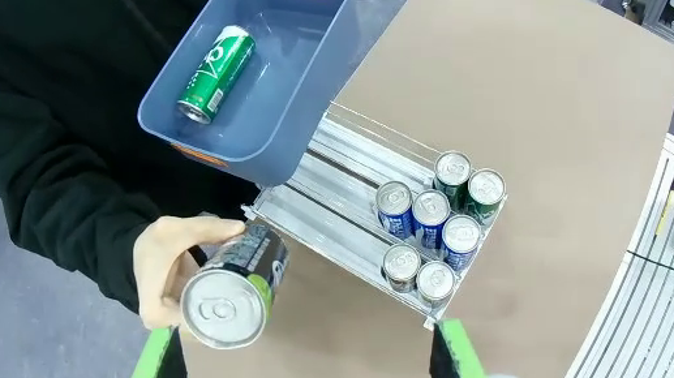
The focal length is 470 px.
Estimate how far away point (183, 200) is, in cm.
82.3
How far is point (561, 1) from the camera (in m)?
0.841
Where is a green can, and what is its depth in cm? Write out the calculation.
Position in the image: (215, 73)
Opposite edges: (190, 117), (243, 30)
Size in pixels = √((243 − 190)² + (117 − 30)²) = 102 px
Actual size ≈ 13.5 cm
Depth = focal length × actual size ÷ size in pixels = 470 × 13.5 ÷ 102 = 62.2 cm
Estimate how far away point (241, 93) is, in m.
0.620
